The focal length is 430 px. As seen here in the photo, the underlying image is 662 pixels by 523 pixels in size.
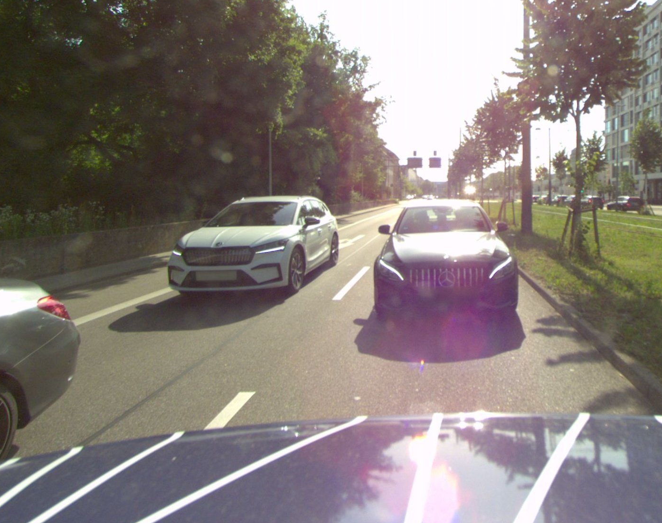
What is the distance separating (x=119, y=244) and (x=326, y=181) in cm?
2339

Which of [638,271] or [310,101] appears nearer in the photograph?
[638,271]

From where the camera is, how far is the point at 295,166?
77.8ft

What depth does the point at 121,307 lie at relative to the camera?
26.8 ft

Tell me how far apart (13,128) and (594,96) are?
1260cm

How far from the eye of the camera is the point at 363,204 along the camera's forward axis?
4361 cm

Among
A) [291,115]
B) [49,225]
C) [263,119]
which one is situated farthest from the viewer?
[291,115]

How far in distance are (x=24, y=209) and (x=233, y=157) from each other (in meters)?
9.95

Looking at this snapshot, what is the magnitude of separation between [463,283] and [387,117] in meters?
35.7

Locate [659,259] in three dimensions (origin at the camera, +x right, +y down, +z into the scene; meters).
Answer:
(7.57, 0.07, 8.61)

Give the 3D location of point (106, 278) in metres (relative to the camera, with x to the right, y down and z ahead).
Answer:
(-4.44, 0.24, 10.64)

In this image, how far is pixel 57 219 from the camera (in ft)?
35.5

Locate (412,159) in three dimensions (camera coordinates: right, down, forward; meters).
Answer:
(12.31, -14.95, 62.05)

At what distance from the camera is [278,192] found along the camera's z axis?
2372cm

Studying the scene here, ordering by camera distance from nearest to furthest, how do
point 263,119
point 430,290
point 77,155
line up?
point 430,290 < point 263,119 < point 77,155

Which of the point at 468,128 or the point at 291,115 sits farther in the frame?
the point at 468,128

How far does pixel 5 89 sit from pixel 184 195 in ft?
21.6

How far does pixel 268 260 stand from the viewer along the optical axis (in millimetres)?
7068

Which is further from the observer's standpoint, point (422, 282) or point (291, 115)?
point (291, 115)

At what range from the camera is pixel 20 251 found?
30.9 ft

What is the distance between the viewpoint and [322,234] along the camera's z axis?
29.8ft

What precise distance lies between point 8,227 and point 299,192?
61.6 feet

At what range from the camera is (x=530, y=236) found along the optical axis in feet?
42.9
